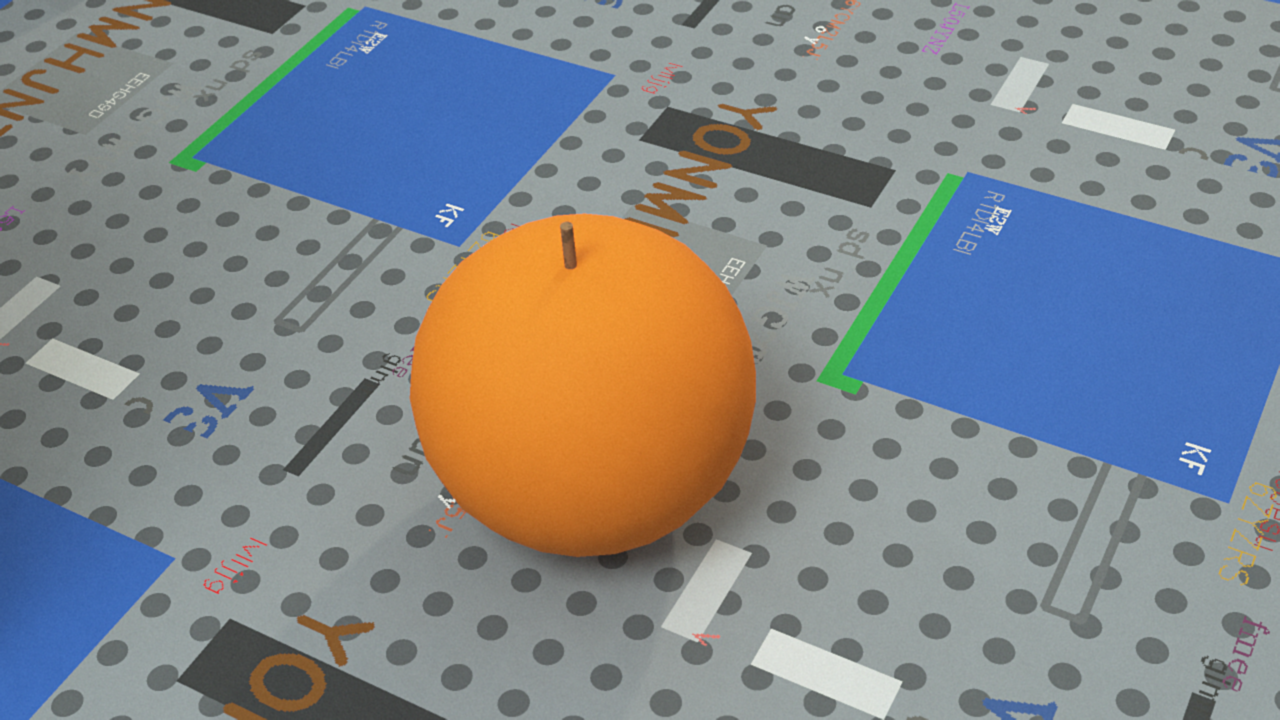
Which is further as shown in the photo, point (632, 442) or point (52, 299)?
point (52, 299)

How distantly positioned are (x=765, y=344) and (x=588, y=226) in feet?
0.27

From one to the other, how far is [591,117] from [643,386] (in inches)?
6.81

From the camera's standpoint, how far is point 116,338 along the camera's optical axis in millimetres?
403

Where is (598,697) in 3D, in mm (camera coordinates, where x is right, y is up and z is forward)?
(-8, -68, 321)

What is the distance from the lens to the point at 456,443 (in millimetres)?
313

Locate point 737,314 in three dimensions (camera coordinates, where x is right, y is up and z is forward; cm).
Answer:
(2.0, 0.9, 32.8)

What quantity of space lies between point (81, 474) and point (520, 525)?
0.12 m

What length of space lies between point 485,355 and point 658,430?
0.119 feet

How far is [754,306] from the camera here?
40.0cm

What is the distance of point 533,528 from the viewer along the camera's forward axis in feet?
1.04

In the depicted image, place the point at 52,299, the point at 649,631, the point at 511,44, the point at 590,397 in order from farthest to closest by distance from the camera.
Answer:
the point at 511,44
the point at 52,299
the point at 649,631
the point at 590,397

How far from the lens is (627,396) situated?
0.992 ft

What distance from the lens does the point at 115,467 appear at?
1.221 ft

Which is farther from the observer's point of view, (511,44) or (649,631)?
(511,44)

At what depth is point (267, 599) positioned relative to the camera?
343 mm

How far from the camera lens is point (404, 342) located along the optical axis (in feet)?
1.30

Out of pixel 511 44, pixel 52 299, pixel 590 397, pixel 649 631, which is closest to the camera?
pixel 590 397

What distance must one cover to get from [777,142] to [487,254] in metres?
0.15

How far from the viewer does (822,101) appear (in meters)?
0.46

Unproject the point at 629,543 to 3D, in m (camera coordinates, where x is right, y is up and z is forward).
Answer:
(-0.002, -0.037, 0.323)

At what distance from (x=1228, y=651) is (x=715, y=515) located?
0.358ft

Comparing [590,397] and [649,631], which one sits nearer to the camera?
[590,397]
